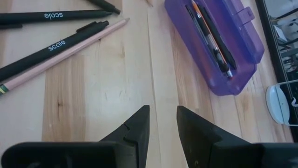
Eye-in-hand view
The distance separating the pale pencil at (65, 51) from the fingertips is 132 millimeters.
